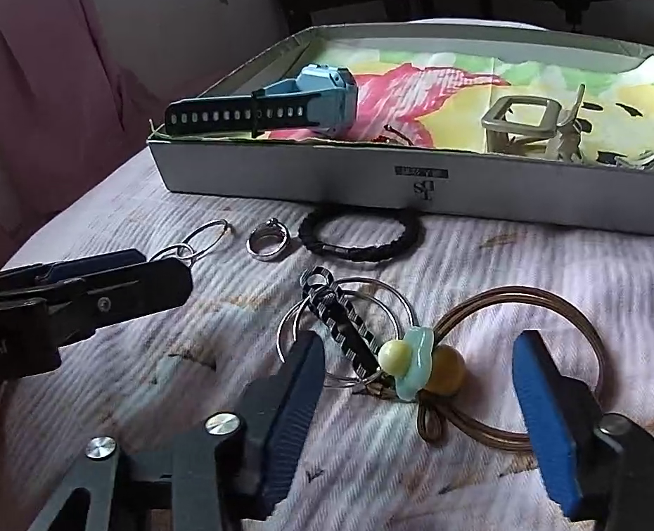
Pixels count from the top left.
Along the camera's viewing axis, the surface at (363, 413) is thirteen centimetres out.
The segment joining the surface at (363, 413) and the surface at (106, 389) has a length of nine centimetres.
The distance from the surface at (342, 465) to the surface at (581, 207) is fourteen centimetres.
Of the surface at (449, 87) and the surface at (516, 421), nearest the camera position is the surface at (516, 421).
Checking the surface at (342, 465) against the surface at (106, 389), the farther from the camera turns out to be the surface at (106, 389).
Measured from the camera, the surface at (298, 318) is sixteen centimetres away.
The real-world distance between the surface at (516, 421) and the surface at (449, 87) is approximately twenty-six centimetres.
